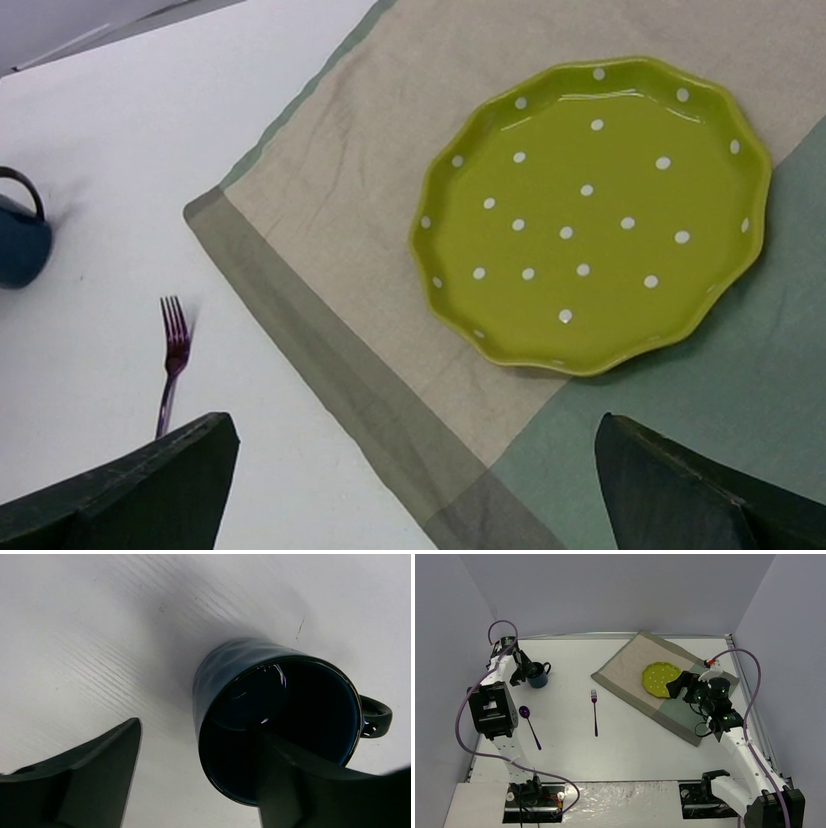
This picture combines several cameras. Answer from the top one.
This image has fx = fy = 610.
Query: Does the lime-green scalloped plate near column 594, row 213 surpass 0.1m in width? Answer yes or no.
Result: Yes.
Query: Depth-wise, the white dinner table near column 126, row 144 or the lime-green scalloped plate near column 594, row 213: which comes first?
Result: The lime-green scalloped plate.
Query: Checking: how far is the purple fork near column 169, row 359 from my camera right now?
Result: 0.467m.
